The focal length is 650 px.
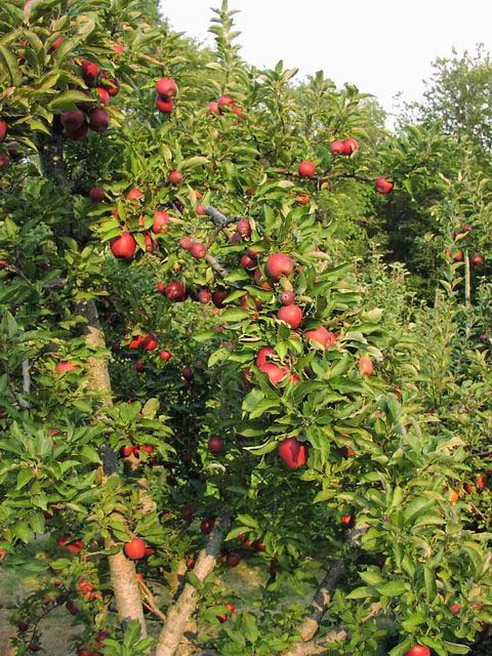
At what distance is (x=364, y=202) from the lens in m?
24.5

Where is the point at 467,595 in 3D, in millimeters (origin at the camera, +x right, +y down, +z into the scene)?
(683, 822, 2012)

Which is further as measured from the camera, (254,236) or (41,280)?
(41,280)

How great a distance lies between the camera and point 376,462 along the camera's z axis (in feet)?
7.57

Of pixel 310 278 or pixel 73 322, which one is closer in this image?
pixel 310 278

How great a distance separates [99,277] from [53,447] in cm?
99

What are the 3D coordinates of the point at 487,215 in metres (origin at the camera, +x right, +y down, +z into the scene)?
(1.97, -0.91, 5.32)

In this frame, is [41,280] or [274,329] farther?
[41,280]

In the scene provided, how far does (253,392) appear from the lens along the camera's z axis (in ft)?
6.45

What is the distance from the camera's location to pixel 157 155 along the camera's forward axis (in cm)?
285

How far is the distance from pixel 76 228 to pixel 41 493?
1.42 metres

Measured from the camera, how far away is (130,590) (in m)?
3.43

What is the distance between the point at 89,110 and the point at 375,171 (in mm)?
2197

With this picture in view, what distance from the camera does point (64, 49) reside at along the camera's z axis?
2133 millimetres

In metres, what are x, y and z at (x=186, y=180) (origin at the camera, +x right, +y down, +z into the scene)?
(-0.26, -0.65, 2.87)

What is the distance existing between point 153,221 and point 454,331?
3211 millimetres

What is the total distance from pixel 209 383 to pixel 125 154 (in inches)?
69.8

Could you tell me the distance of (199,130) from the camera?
11.9ft

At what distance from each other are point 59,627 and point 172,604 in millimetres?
3129

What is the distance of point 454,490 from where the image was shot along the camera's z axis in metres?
3.60

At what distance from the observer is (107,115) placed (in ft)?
8.68

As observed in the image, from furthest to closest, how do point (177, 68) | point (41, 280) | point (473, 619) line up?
point (177, 68) → point (41, 280) → point (473, 619)

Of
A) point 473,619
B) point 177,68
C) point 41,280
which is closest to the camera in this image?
point 473,619
